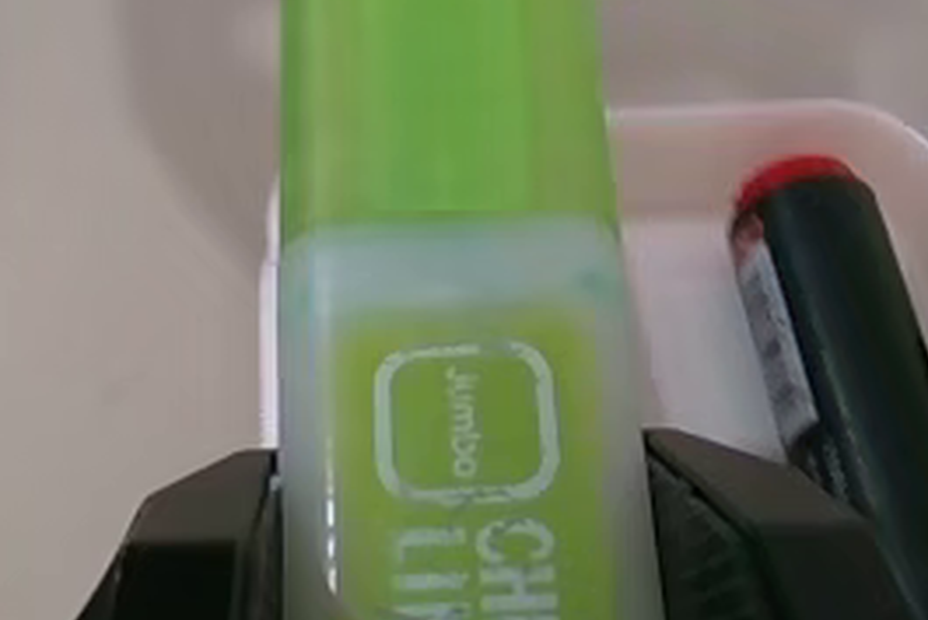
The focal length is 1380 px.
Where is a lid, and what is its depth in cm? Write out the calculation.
Position in the image: (446, 99)
Opposite edges: (283, 60), (594, 43)
Apparent span = √((594 − 283)² + (60 − 43)²) = 311 px
Actual span ≈ 2.4 cm
Distance = focal length × actual span ÷ apparent span = 1380 × 2.4 ÷ 311 = 10.6 cm
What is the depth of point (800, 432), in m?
0.155
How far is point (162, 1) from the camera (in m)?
0.212
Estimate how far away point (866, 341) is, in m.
0.153
